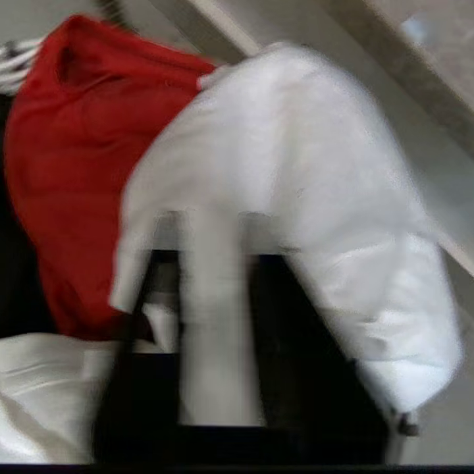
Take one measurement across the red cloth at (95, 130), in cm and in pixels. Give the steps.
True span: about 14.7 cm
Opposite edges: (40, 278), (132, 34)
Span in the image = sqrt((132 - 40)^2 + (278 - 34)^2) = 261 px
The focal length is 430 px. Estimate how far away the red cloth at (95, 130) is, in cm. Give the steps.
Depth = focal length * true span / span in the image = 430 * 14.7 / 261 = 24.2 cm
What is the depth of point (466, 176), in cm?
42.3
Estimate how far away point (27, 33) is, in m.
0.57
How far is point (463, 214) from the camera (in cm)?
47.4
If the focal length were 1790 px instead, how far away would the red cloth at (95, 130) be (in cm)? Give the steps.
Depth = focal length * true span / span in the image = 1790 * 14.7 / 261 = 100.8 cm
